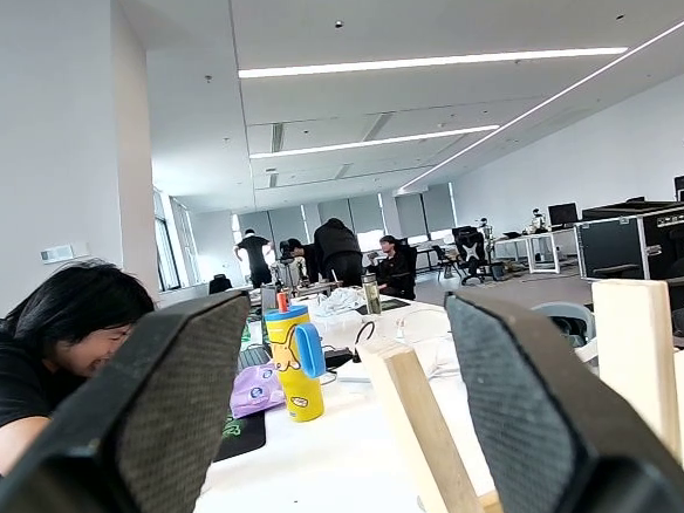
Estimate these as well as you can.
Operator: What's the camera's distance to the spot at pixel (403, 364) in millimeters?
Robot: 162 millimetres
Operator: Roughly how far is the spot at pixel (407, 410) from the spot at pixel (254, 496) in the actual scene in millimeters?
Robot: 393 millimetres
Operator: what is distance of the spot at pixel (407, 410) to the camera
I need it in millimeters.
Robot: 159 millimetres
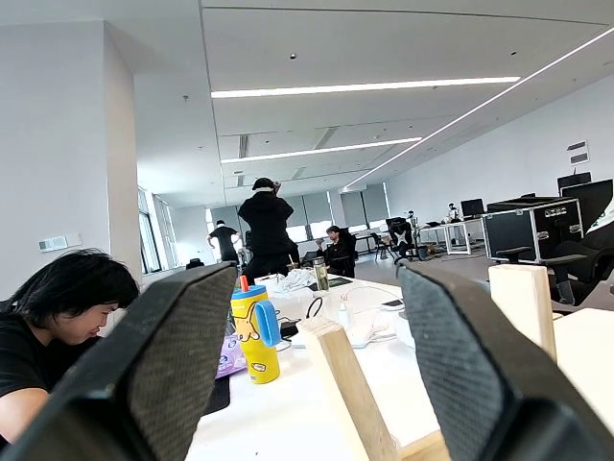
Operator: What's the camera's distance to the spot at pixel (43, 343) in millimeters?
Robot: 785 millimetres
Operator: Roughly how far is the spot at pixel (575, 346) from the spot at pixel (428, 382) in the actual scene in millimeters?
Robot: 641 millimetres
Operator: what is distance of the spot at pixel (99, 293) to the camera
I need it in millimeters.
Robot: 831 millimetres
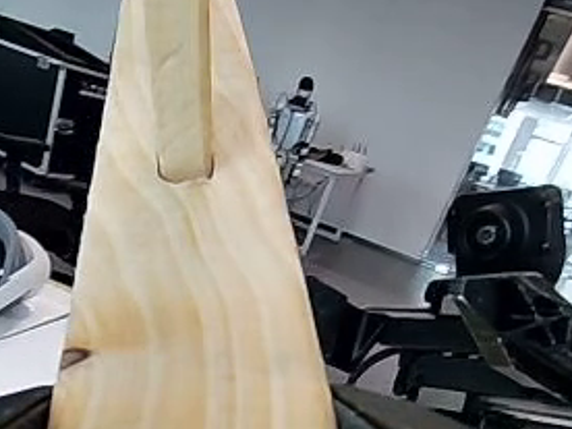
Operator: What's the camera's distance to the spot at pixel (158, 154) in millimeters?
Robot: 116 millimetres
Operator: Roughly how far is the spot at pixel (262, 388) from the spot at pixel (100, 206) in the actual scene in millimeters?
Robot: 49 millimetres
Operator: what is distance of the spot at pixel (539, 291) to the camera
I need it in millimeters.
Robot: 252 millimetres
